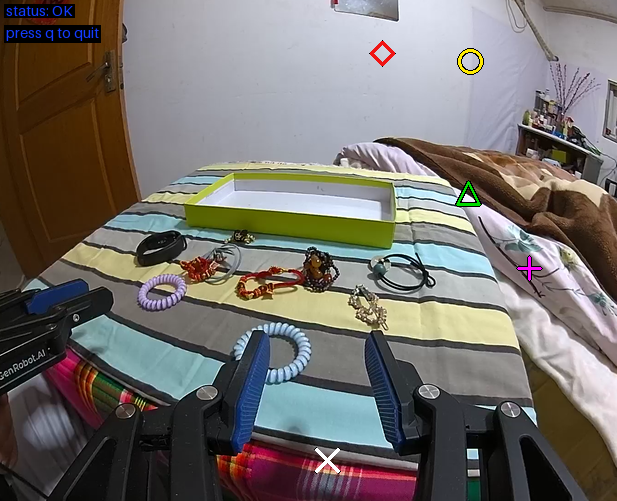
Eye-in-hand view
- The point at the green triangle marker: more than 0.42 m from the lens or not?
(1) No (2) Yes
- 2
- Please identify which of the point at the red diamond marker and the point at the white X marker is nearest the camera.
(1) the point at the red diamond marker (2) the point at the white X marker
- 2
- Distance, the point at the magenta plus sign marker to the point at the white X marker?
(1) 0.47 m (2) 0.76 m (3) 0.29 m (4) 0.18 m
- 1
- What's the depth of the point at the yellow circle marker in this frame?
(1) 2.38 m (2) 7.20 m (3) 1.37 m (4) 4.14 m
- 3
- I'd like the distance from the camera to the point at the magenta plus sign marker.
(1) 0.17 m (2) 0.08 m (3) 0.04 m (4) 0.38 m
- 4
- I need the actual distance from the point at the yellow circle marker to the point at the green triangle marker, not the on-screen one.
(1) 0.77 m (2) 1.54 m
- 2
